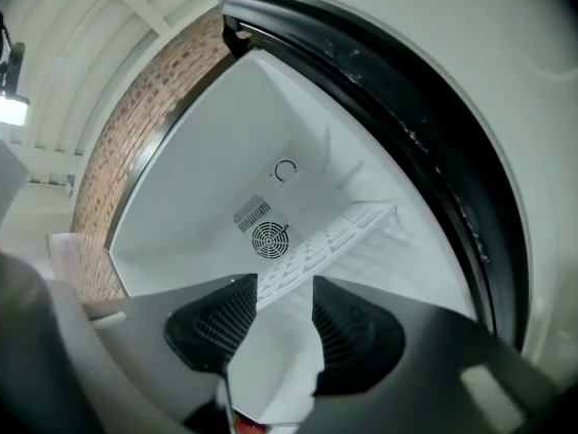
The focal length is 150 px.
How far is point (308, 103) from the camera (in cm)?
12.3
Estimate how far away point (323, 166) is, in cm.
24.8
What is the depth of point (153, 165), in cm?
14.6
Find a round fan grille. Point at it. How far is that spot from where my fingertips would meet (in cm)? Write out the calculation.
Where the fingertips would meet: at (273, 273), depth ≈ 10.7 cm
Round fan grille: at (268, 241), depth ≈ 32.1 cm
Ahead = object depth - fingertip depth = 32.1 - 10.7 = 21.4 cm
Right of the fingertips ≈ -2.4 cm
Down from the fingertips ≈ 3.3 cm
Straight-line distance = sqrt(ahead^2 + right^2 + down^2) = sqrt(21.4^2 + (-2.4)^2 + 3.3^2) = 21.8 cm
